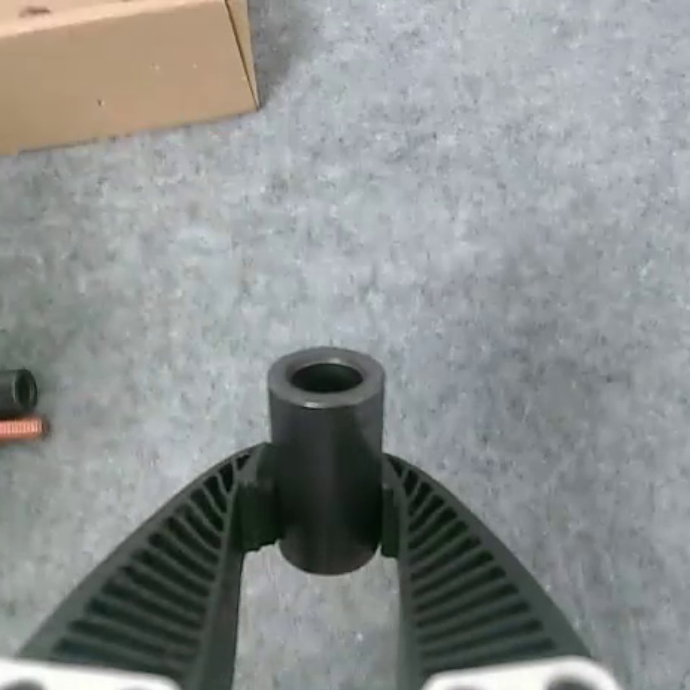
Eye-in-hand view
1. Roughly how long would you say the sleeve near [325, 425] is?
It's about 4.3 cm long.
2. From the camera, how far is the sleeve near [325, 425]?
Around 11.2 cm.
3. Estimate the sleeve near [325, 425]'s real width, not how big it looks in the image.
Just about 1.8 cm.
